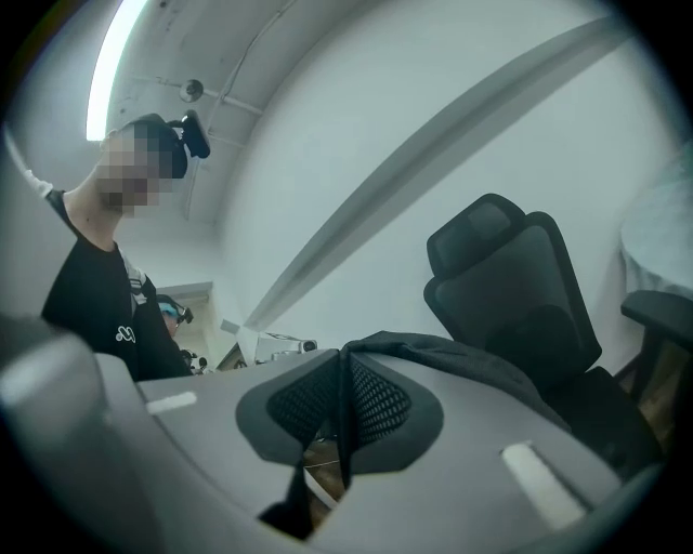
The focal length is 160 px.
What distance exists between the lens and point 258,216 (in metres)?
1.177

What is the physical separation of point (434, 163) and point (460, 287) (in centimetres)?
53.3

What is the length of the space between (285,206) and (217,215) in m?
1.982

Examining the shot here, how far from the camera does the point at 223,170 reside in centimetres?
153.1

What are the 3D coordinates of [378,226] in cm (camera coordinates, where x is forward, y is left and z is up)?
(77.2, -15.2, 23.5)

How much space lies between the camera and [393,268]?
74.5 centimetres

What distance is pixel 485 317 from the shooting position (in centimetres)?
46.6

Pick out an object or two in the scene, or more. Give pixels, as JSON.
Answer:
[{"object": "bag", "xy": [467, 361]}, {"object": "chair", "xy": [519, 291]}]

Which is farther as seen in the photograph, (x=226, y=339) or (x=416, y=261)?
(x=226, y=339)

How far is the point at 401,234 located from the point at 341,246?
1.124ft

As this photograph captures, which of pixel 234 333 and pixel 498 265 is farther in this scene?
pixel 234 333

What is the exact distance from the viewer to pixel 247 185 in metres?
1.303

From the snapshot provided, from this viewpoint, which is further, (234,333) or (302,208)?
(234,333)

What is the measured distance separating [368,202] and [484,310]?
0.684m

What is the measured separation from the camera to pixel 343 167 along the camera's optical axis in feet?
2.195

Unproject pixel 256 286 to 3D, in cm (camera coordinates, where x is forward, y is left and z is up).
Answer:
(127.3, 76.8, -9.6)

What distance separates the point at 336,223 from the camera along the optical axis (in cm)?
81.2

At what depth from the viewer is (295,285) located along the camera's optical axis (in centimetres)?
119.7
